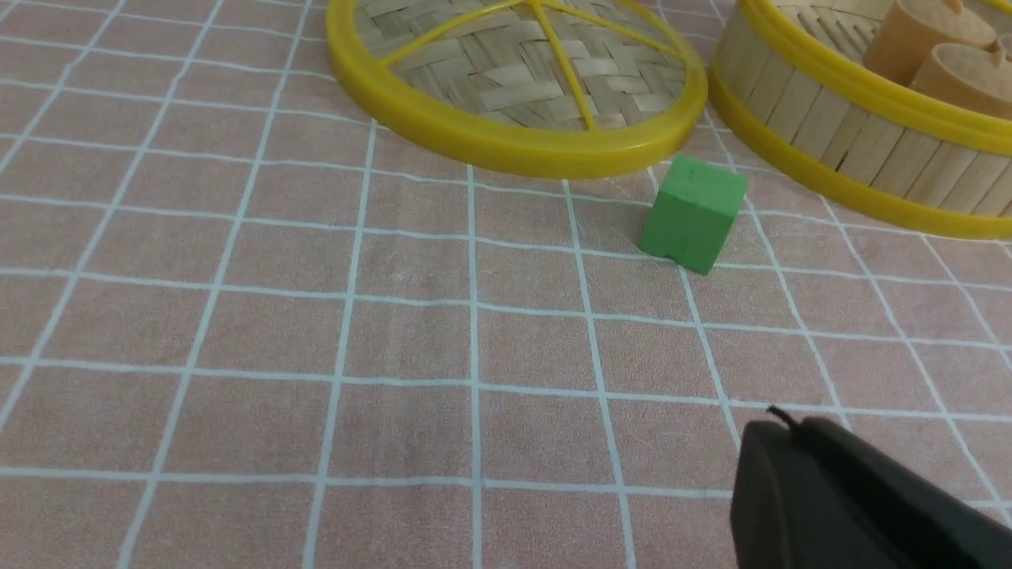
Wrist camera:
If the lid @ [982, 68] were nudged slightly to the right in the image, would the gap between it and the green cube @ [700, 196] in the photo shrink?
no
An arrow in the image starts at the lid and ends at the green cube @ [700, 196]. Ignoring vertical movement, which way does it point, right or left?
left
